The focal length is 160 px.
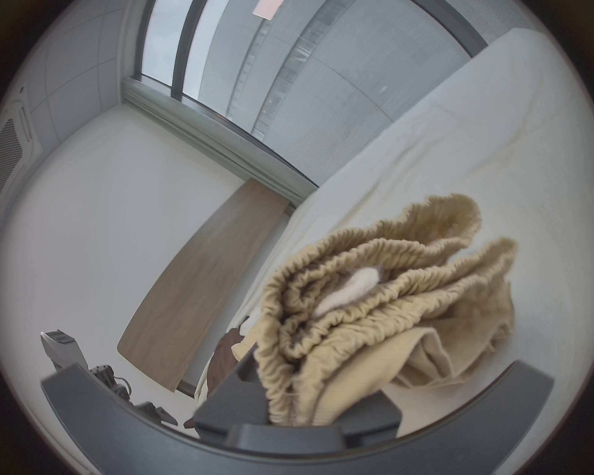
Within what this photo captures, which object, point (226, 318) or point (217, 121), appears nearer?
point (226, 318)

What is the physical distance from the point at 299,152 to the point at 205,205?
780 millimetres

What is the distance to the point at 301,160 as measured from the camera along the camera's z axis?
1115mm

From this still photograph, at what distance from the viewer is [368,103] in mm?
680

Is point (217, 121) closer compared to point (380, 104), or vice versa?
point (380, 104)

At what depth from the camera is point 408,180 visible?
273mm

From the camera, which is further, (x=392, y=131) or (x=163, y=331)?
(x=163, y=331)

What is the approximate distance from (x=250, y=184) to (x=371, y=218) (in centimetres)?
110.3

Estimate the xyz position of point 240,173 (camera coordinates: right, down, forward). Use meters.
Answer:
(-0.456, -0.531, 1.214)

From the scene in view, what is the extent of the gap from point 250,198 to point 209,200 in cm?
30.3

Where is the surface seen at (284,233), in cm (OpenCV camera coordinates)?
(-7.9, -3.0, 105.5)

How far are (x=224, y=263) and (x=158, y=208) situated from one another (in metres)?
0.611

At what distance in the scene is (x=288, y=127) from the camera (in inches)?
37.73

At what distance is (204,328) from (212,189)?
37.83 inches

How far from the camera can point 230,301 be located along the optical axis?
0.854 meters

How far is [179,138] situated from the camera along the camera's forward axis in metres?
1.095

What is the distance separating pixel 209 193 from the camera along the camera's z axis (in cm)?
109.6

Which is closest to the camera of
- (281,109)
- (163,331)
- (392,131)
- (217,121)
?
(392,131)

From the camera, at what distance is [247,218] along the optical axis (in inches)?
42.75

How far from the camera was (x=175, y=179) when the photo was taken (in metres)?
0.992

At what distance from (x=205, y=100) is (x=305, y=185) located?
115.3cm

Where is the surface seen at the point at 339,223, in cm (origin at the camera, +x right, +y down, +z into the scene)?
(11.8, -4.2, 43.5)

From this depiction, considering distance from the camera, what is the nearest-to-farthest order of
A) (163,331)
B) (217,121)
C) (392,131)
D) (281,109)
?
1. (392,131)
2. (163,331)
3. (281,109)
4. (217,121)
